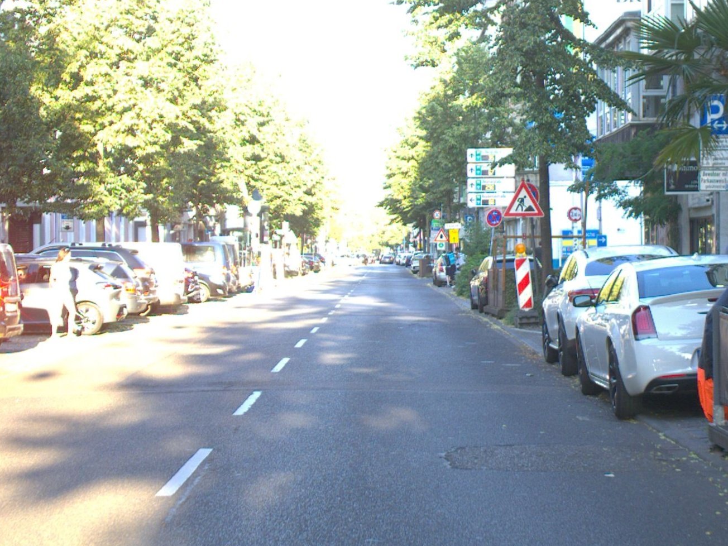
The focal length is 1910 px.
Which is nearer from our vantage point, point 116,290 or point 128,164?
point 116,290

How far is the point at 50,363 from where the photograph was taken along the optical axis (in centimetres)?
2786

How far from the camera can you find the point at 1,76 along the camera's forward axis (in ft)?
157

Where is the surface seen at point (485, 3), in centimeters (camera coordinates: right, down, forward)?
(257, -567, 4041)

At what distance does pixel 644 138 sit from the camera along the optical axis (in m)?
45.4

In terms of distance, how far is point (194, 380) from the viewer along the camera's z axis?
909 inches

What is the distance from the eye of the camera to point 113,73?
50.2 meters

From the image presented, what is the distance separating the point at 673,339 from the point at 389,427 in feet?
9.11

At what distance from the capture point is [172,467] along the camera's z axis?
13.8 m

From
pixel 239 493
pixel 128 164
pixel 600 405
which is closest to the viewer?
pixel 239 493

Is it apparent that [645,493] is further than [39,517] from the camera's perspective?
Yes

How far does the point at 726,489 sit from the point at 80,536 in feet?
14.9

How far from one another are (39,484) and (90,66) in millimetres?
37265

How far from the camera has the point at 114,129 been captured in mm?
52046

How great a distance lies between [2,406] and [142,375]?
453cm

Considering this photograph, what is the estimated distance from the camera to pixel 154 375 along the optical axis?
24251 millimetres

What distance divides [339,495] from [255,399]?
7.72 metres

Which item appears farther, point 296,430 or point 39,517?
point 296,430

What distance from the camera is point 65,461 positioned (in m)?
14.3

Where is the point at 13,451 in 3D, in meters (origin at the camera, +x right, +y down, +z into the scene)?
(-2.78, 1.41, 15.22)

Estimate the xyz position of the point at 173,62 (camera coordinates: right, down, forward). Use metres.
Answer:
(-5.04, -5.51, 50.66)

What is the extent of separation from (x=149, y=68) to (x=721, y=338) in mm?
37674

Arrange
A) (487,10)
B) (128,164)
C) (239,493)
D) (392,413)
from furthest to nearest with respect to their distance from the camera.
1. (128,164)
2. (487,10)
3. (392,413)
4. (239,493)
